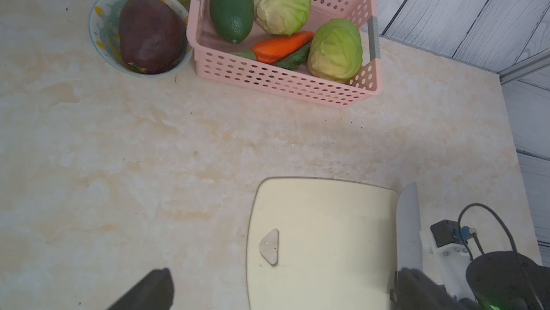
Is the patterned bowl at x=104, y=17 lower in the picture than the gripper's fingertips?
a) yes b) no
b
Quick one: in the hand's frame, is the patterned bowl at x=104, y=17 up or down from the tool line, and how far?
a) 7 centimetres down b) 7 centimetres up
b
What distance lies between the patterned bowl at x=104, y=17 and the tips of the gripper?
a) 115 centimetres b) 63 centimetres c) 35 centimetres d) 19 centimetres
c
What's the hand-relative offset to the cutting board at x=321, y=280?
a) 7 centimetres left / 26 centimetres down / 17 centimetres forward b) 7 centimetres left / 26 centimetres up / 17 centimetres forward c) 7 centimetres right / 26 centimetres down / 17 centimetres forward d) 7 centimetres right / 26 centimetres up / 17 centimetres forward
c
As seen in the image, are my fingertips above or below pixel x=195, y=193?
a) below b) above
a
